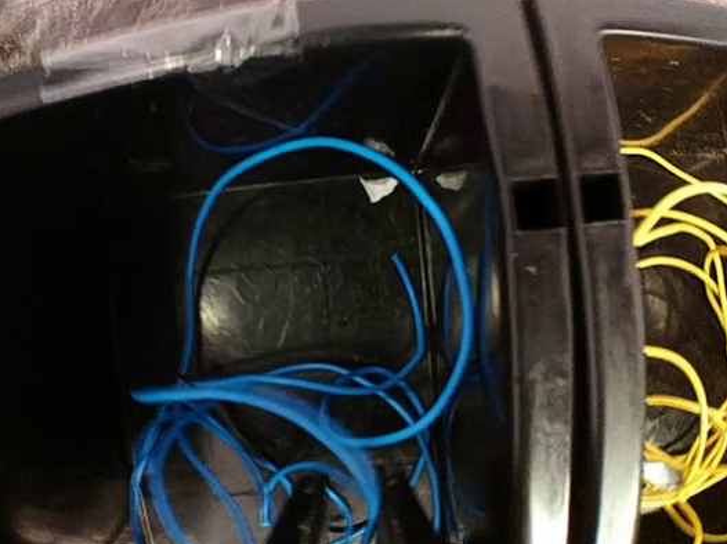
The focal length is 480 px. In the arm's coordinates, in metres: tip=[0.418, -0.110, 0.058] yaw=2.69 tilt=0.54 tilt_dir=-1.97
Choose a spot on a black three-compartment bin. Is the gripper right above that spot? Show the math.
Black three-compartment bin: at (65, 174)
Spot straight below the gripper: (356, 442)
Offset right in the image ≈ -0.068 m
Offset up in the image ≈ 0.073 m
Image right, in the arm's axes = (cos(yaw), sin(yaw)) = (cos(2.69), sin(2.69)) = (-0.900, 0.436)
Image up, in the arm's axes = (-sin(yaw), cos(yaw)) = (-0.436, -0.900)
Move = offset right × image right + offset up × image up = -0.068 × (-0.900, 0.436) + 0.073 × (-0.436, -0.900) = (0.029, -0.095) m
Target = tip + move = (0.418, -0.110) + (0.029, -0.095) = (0.447, -0.205) m
Length of the move = √(0.029² + (-0.095)²) = 0.099 m
Lined up (within 0.02 m)? 0.099 ≥ 0.02, so no
